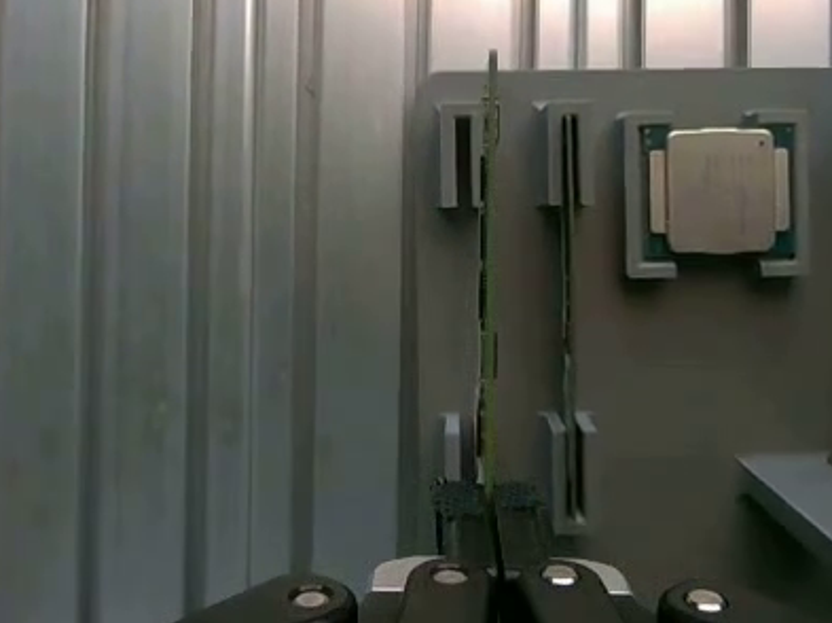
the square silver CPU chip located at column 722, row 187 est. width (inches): 1.5
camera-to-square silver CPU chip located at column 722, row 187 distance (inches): 11.4
